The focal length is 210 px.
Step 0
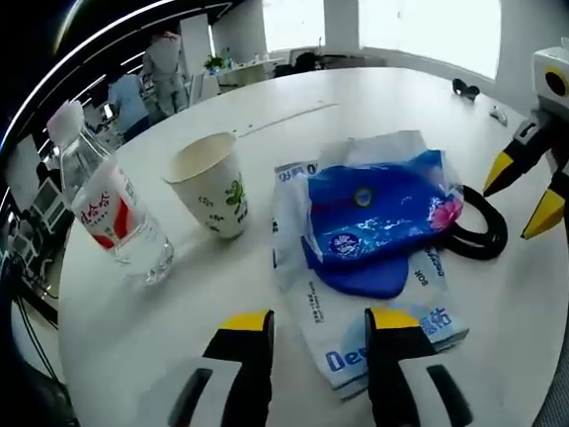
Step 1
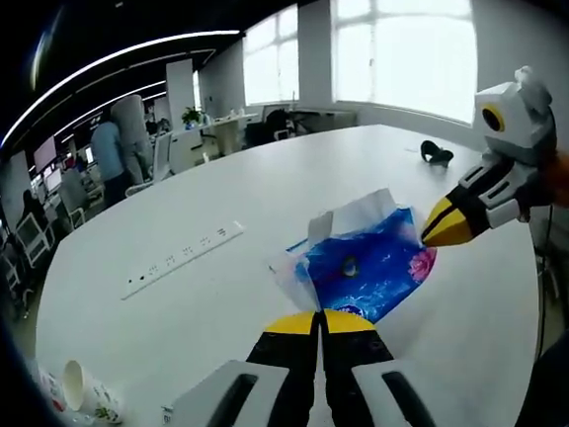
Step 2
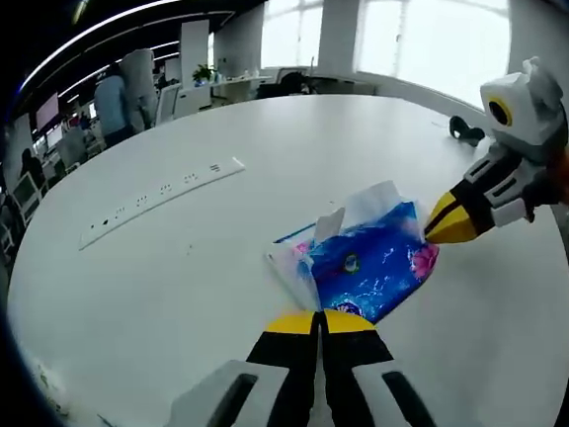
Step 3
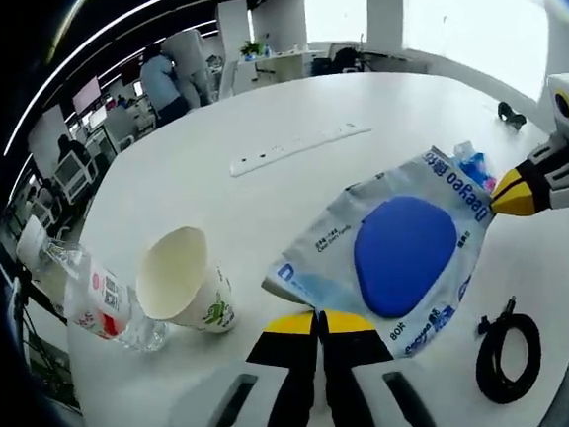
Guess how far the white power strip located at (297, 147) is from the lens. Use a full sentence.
From the lens, the white power strip located at (297, 147) is about 35.8cm away.
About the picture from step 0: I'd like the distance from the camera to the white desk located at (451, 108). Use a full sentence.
The white desk located at (451, 108) appears at a camera distance of 43.3cm.
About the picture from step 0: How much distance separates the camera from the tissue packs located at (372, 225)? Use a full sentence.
The picture puts the tissue packs located at (372, 225) at a depth of 14.7cm.
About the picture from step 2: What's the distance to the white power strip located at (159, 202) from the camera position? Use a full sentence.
The camera is separated from the white power strip located at (159, 202) by 25.2cm.
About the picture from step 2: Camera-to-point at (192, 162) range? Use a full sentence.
The picture puts the point at (192, 162) at a depth of 33.9cm.
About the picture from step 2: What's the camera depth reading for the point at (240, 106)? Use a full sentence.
The range from the camera to the point at (240, 106) is 71.5cm.
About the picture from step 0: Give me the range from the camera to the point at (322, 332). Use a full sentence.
The distance from the camera to the point at (322, 332) is 11.7cm.
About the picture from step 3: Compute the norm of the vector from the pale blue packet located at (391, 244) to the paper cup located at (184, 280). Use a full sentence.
The distance from the pale blue packet located at (391, 244) to the paper cup located at (184, 280) is 17.1cm.
